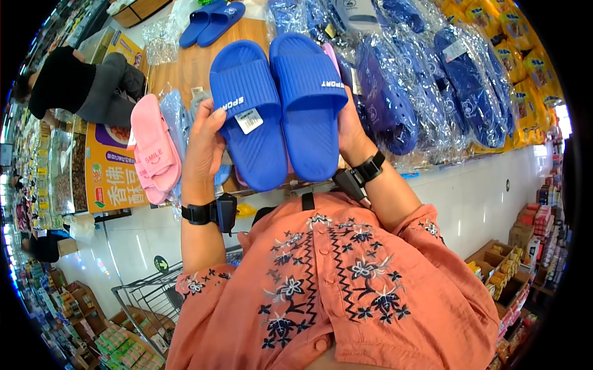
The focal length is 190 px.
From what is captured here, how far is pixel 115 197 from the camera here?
0.914m

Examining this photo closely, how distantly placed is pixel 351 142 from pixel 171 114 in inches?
17.80

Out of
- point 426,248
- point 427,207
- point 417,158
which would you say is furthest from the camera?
point 417,158

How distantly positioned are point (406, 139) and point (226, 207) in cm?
36.0

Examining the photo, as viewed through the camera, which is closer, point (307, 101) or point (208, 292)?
point (208, 292)

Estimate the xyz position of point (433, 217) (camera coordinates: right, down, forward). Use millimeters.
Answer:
(287, 66, 282)

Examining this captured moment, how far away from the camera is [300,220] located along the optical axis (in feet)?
1.085

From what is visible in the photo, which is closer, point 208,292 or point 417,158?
point 208,292

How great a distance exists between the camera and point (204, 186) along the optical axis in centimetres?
30.3

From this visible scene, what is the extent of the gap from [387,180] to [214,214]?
0.318m

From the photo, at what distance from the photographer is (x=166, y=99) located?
16.66 inches

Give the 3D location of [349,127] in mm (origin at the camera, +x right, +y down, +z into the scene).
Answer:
(114, -99, 315)

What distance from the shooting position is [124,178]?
1.033 metres

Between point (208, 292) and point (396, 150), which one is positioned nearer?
point (208, 292)

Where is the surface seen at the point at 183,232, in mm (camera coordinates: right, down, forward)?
(-186, 89, 304)

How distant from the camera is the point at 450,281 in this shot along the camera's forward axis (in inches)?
4.84

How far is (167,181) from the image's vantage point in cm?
42.2

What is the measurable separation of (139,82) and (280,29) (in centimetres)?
115.8

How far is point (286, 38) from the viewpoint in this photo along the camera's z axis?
26.2cm

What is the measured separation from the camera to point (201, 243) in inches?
12.08

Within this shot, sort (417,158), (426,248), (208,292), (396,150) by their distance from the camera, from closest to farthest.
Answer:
(426,248) → (208,292) → (396,150) → (417,158)

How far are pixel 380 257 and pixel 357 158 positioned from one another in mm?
195

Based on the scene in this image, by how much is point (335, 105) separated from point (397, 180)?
17.9cm
